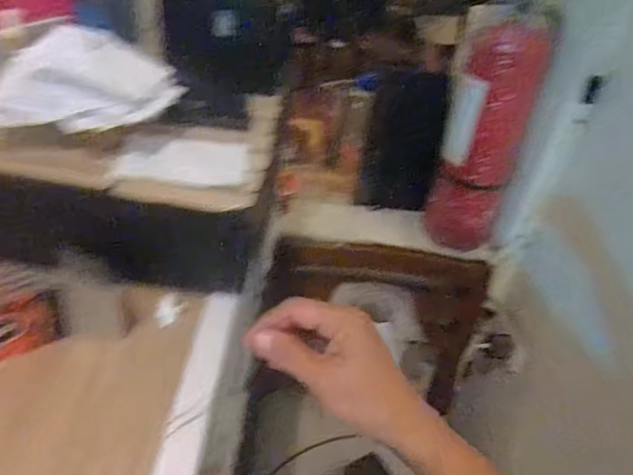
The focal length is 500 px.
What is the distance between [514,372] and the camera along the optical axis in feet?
3.48

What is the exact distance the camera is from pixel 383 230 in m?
1.17

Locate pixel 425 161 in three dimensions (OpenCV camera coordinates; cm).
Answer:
(22.6, -15.8, 103.0)

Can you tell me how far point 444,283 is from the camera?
109.2cm

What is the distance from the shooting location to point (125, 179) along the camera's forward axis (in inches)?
17.69

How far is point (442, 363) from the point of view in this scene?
1.15 meters

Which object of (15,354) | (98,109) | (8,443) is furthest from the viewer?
(98,109)

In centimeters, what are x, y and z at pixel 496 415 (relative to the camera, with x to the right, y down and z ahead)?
(39.3, 38.7, 111.0)

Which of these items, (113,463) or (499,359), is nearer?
(113,463)

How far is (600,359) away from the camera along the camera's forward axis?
0.88m

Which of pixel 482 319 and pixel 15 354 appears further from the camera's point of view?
pixel 482 319

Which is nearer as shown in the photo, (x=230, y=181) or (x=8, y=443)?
(x=8, y=443)

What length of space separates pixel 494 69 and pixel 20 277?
2.538ft

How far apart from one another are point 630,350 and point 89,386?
81.3 centimetres

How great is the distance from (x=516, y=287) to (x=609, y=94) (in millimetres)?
411

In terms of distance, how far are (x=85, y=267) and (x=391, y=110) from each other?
0.76 meters

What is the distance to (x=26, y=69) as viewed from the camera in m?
0.46

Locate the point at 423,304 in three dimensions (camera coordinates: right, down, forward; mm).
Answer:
(242, 152, 1137)

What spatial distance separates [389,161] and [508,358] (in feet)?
1.60

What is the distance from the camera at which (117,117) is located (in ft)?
1.48

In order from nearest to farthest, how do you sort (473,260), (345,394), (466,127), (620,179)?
1. (345,394)
2. (620,179)
3. (466,127)
4. (473,260)

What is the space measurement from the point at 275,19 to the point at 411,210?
0.59m

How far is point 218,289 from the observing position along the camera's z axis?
1.637 feet
